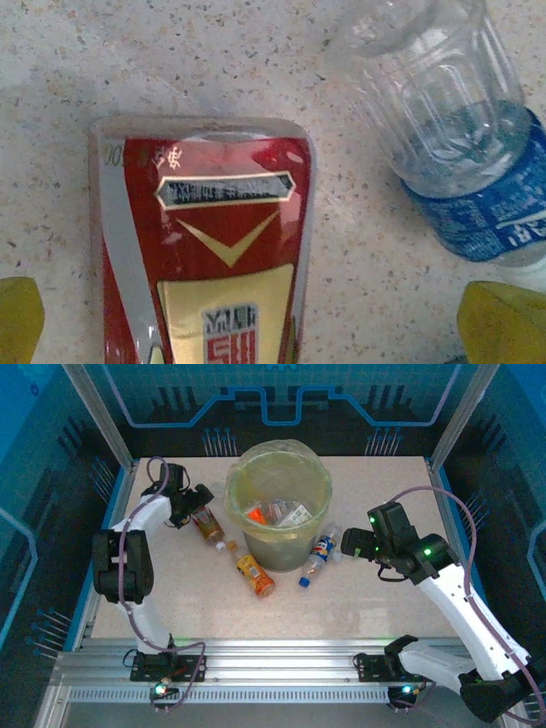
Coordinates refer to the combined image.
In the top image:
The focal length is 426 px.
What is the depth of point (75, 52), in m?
0.15
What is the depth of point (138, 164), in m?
0.10
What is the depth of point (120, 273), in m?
0.11
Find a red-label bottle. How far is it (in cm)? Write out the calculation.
Pixel: (205, 266)
Edges: (102, 261), (307, 261)
Size in the image = 307 - 102 = 205 px
Actual size ≈ 5.7 cm
Depth = focal length × actual size / size in the image = 426 × 5.7 / 205 = 11.8 cm
